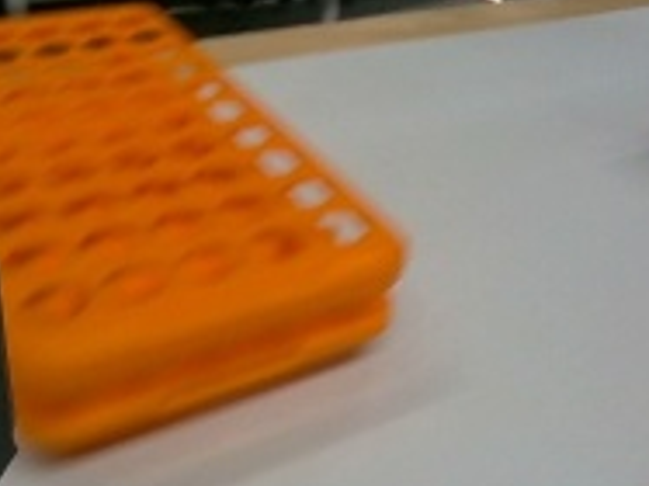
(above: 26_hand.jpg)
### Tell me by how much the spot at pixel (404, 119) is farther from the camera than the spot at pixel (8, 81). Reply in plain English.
About 3.9 inches.

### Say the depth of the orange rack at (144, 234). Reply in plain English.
Around 9.0 inches.

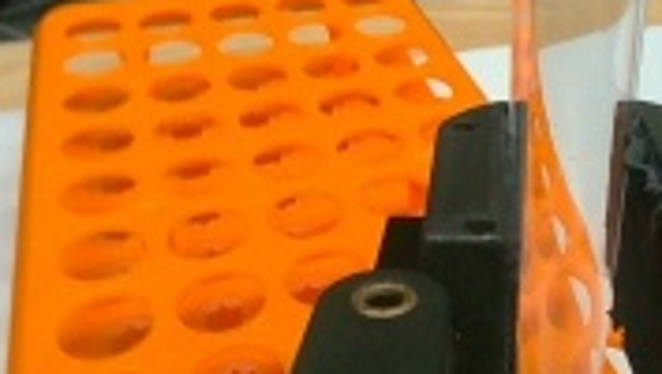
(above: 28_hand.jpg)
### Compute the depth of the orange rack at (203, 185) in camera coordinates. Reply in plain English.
Estimated at 8.4 inches.

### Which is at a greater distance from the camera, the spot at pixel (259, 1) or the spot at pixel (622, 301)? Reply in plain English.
The spot at pixel (259, 1) is more distant.

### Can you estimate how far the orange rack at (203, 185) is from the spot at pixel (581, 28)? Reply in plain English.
That's roughly 6.1 inches.

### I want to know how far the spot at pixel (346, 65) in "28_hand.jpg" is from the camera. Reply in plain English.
I'd estimate 10.3 inches.

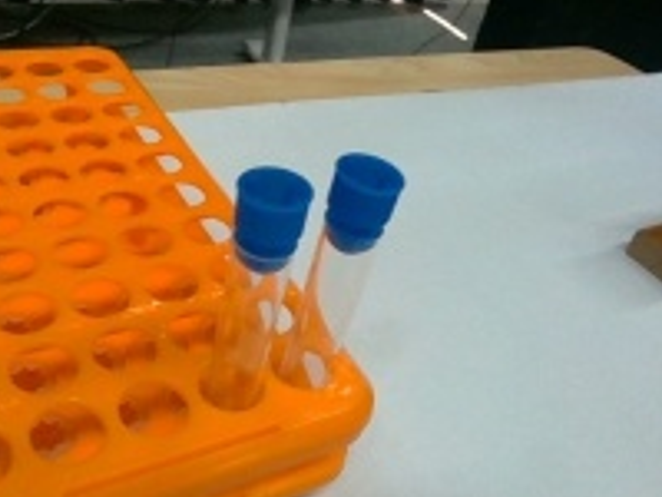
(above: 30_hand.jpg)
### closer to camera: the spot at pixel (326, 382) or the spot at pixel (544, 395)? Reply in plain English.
The closer one is the spot at pixel (326, 382).

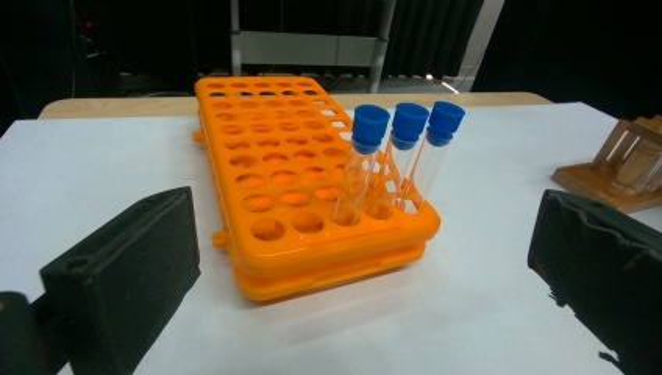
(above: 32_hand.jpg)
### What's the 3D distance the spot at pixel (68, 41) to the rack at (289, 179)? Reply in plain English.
It comes to 50.1 inches.

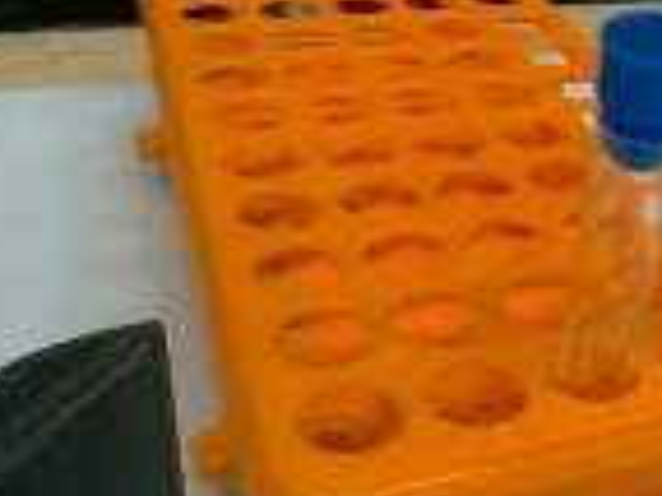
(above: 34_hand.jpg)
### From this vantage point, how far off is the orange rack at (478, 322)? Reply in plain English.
Approximately 7.8 inches.

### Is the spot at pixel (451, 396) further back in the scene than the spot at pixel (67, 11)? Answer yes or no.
No

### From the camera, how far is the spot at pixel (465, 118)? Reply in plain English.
It's about 10.5 inches away.

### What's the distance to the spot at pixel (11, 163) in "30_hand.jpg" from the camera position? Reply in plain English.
It's 10.0 inches away.

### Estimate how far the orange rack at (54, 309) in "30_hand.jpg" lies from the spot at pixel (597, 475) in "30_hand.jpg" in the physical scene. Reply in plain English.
Somewhere around 7.6 inches.

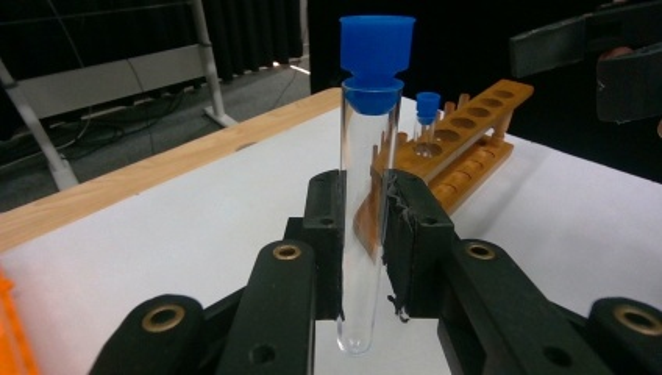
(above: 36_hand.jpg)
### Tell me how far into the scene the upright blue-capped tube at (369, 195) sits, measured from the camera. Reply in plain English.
I'd say 3.1 inches.

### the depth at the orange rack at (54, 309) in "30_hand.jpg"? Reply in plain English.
It's roughly 8.0 inches from the lens.

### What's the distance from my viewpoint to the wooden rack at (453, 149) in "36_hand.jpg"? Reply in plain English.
About 10.2 inches from the camera.

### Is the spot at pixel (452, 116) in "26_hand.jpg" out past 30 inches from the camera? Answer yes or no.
No

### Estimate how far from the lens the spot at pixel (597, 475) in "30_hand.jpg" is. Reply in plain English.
It's 10.4 inches away.

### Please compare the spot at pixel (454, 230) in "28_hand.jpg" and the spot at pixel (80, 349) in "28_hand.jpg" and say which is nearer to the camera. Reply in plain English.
Closer: the spot at pixel (454, 230) in "28_hand.jpg"

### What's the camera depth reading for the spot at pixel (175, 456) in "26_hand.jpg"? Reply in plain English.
Depth: 8.7 inches.

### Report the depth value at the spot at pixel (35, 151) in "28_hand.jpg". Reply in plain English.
It's about 8.9 inches away.

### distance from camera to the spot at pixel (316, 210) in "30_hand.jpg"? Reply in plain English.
It's roughly 14.0 inches from the lens.

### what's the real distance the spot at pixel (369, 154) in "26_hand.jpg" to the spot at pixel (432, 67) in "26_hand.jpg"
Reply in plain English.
Estimated: 4.9 inches.

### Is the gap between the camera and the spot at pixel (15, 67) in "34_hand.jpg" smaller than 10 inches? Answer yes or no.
No

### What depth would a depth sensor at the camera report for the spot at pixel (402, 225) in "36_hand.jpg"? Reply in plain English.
Roughly 3.2 inches from the viewpoint.

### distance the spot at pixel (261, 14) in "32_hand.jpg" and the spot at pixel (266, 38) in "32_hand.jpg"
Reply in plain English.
roughly 10.9 inches

